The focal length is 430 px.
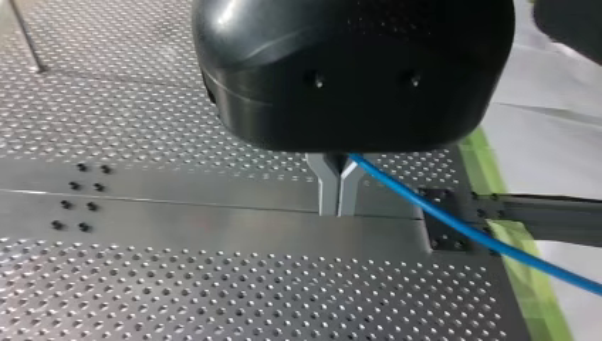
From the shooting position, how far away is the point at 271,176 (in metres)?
0.589

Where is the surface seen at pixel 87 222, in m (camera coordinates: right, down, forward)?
(-0.257, 0.045, 0.510)

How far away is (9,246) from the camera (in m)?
0.479

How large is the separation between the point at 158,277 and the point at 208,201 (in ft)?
0.381

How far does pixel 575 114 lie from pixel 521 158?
187 millimetres

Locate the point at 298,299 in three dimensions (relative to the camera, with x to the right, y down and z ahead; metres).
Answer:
(-0.008, 0.128, 0.481)

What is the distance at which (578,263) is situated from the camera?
1.803ft

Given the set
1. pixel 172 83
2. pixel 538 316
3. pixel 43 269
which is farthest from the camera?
pixel 172 83

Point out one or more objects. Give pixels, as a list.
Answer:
- cable (460, 229)

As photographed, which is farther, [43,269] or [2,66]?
[2,66]

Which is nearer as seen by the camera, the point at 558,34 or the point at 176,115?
the point at 176,115

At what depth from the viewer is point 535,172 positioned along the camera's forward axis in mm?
654

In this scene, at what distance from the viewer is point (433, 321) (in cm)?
48.0

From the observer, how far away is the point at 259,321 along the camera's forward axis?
457 mm

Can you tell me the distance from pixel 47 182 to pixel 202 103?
0.240 meters

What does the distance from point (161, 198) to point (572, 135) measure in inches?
26.02

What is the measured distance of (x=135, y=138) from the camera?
604mm

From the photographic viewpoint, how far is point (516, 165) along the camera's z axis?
659 millimetres
